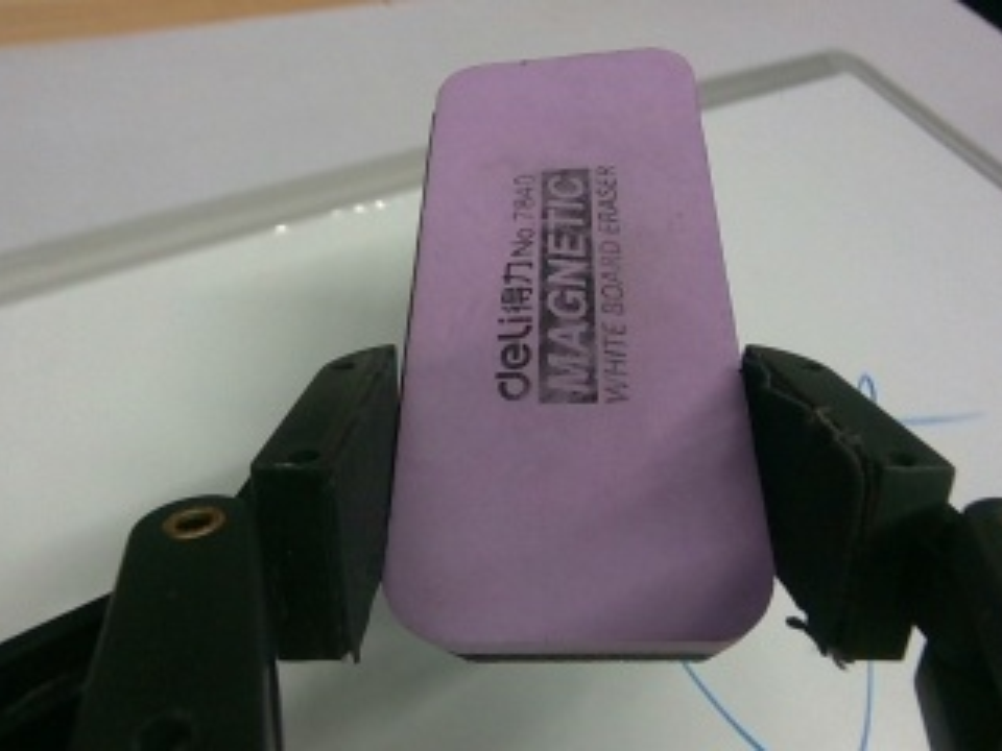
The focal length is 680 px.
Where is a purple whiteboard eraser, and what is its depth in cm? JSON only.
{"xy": [580, 552], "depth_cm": 8.1}
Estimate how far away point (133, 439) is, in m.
0.163
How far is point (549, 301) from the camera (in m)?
0.094
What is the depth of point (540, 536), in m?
0.081
